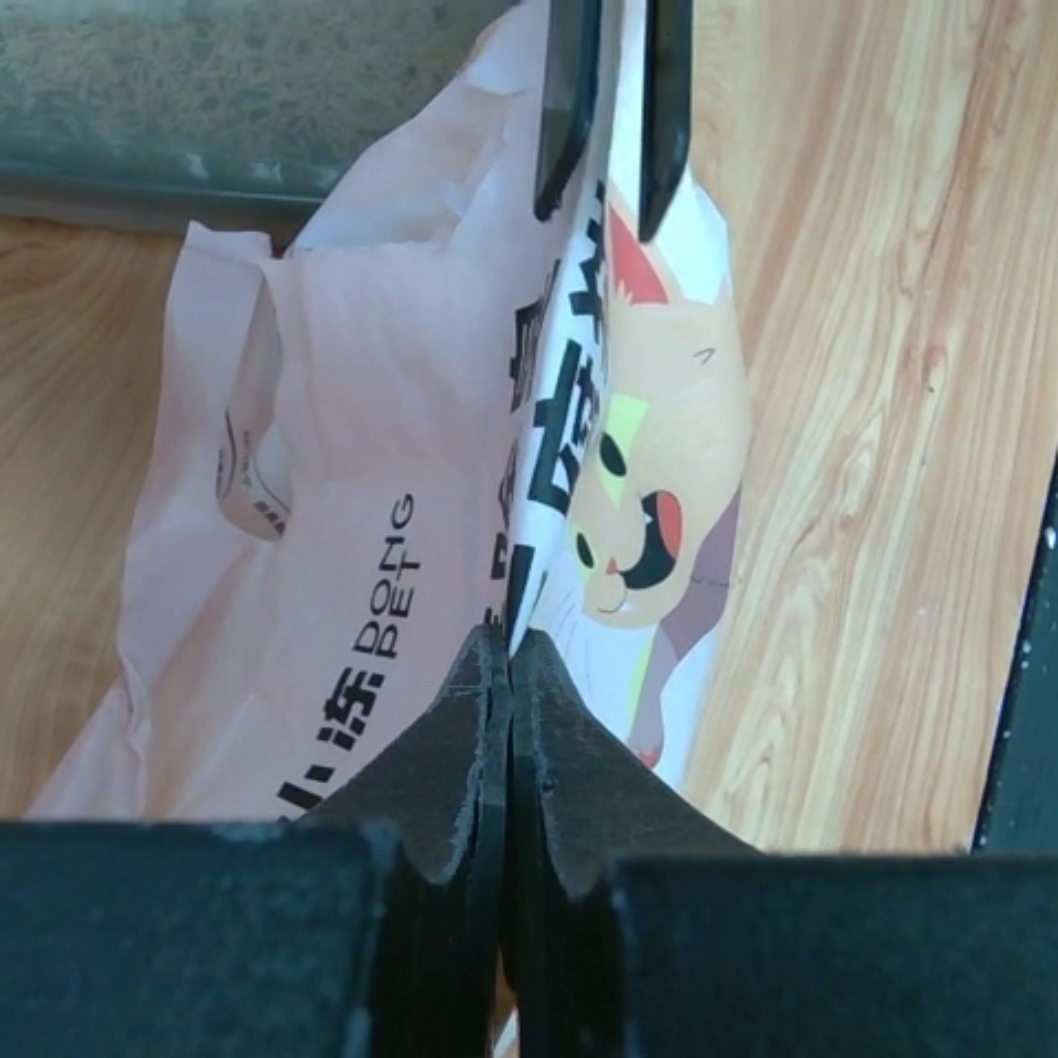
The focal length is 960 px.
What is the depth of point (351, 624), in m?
0.179
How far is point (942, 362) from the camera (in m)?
0.351
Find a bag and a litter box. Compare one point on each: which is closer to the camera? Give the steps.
Bag: pixel (389, 369), depth ≈ 18.1 cm
Litter box: pixel (142, 115), depth ≈ 22.8 cm
Compare the depths: 18.1 < 22.8
Closer to the camera: bag
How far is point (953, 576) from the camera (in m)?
0.339
